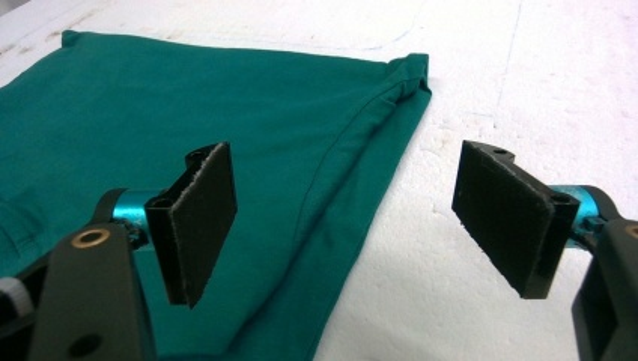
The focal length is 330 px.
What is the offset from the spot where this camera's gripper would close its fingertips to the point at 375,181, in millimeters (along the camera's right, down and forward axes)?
(20, -6, 56)

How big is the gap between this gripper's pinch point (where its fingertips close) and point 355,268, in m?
0.045

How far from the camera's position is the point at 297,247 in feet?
0.502

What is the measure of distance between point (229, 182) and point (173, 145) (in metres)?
0.121

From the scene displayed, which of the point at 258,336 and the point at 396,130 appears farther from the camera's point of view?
the point at 396,130

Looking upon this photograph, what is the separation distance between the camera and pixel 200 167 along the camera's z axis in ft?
0.298

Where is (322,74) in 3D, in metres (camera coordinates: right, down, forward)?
(0.003, -0.073, 0.227)

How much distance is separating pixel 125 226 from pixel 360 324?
0.093 meters

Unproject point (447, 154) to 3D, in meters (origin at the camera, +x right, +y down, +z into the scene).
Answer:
(0.068, -0.014, 0.172)

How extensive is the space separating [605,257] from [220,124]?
20.0 cm

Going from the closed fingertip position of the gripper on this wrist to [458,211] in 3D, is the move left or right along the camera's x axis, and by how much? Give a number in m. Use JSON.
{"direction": "right", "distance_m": 0.039}

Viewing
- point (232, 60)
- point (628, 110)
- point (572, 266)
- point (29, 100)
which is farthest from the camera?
point (29, 100)

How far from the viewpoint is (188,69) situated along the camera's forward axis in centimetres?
26.3

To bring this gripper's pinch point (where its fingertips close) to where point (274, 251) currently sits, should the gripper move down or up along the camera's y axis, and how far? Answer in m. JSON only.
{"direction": "down", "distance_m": 0.027}

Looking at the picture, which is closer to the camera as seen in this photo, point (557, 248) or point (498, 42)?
point (557, 248)

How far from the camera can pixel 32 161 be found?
0.229m

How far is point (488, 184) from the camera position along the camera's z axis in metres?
0.092

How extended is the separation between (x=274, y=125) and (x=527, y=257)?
158 mm

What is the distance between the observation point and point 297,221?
0.530ft

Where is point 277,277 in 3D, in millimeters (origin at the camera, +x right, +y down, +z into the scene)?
(-18, 44, 146)

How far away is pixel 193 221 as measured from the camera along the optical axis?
0.268ft

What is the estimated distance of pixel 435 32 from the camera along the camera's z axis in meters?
0.242

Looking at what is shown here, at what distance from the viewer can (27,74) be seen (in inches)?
12.27

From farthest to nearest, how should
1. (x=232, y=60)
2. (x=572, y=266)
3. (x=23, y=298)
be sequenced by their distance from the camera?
(x=232, y=60) → (x=572, y=266) → (x=23, y=298)

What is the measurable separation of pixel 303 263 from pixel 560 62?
0.196 metres

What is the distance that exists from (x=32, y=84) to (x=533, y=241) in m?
0.400

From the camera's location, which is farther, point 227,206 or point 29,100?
point 29,100
